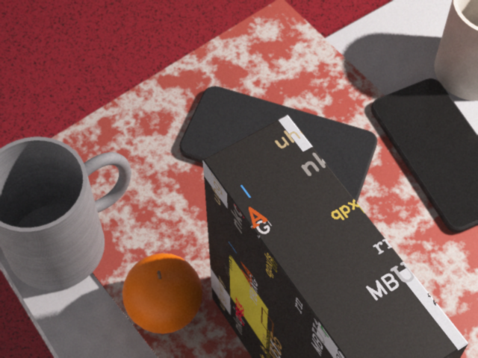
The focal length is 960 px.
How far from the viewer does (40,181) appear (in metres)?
0.766

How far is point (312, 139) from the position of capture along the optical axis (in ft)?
2.712

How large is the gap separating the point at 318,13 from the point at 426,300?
1.231 m

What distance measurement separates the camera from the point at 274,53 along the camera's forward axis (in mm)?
885

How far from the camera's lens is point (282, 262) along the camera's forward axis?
1.783 feet

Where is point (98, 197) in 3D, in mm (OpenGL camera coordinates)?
(-119, -15, -808)

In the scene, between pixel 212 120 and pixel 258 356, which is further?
pixel 212 120

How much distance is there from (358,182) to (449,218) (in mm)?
81

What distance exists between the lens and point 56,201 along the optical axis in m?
0.797

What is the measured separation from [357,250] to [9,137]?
1126 millimetres

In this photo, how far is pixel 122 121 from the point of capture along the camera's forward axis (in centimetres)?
84.7

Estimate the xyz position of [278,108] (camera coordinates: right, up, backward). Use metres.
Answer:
(0.034, 0.062, -0.843)

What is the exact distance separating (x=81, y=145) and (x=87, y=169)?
119 mm

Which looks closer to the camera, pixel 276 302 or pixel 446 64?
pixel 276 302

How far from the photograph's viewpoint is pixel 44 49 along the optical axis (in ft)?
5.470

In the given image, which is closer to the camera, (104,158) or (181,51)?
(104,158)

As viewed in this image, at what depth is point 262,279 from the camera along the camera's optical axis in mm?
590

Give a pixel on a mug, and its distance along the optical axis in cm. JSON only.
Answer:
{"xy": [43, 198], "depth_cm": 78.9}
